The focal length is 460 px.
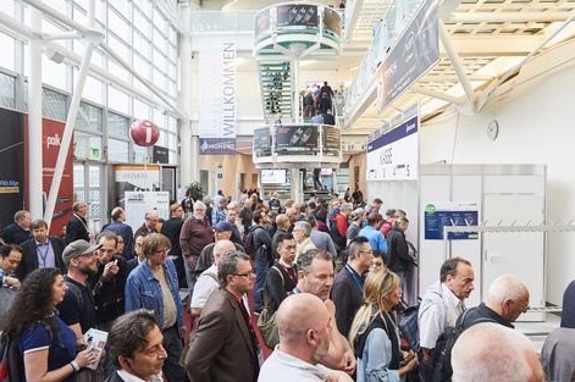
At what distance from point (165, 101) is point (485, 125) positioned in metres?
10.7

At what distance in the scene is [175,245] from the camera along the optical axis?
7484 millimetres

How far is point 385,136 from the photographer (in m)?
8.56

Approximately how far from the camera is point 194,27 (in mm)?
22224

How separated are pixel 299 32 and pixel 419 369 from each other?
13.0m

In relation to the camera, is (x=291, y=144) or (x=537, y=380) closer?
(x=537, y=380)

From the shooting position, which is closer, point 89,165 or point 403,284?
point 403,284

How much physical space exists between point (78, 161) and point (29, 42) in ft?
13.0

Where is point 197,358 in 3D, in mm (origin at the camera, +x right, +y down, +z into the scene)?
(-484, 896, 2456)

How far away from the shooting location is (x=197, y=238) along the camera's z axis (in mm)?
6577

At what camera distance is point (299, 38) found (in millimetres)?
14429

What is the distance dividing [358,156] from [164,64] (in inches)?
491

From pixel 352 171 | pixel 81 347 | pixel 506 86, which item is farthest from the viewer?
pixel 352 171

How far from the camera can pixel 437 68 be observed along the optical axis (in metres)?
8.73

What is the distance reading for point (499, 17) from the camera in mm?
6234

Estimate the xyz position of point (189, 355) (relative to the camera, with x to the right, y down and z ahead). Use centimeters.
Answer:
(-53, 89, 248)

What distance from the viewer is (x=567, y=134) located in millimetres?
6825

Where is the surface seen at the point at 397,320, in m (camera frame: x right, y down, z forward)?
(0.79, 0.93, 3.31)

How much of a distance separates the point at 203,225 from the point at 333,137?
29.4 ft

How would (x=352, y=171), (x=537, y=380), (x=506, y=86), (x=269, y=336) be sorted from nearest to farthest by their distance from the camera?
(x=537, y=380) → (x=269, y=336) → (x=506, y=86) → (x=352, y=171)

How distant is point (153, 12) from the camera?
1820 cm

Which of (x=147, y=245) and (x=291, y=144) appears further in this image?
(x=291, y=144)

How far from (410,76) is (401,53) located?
3.21 feet
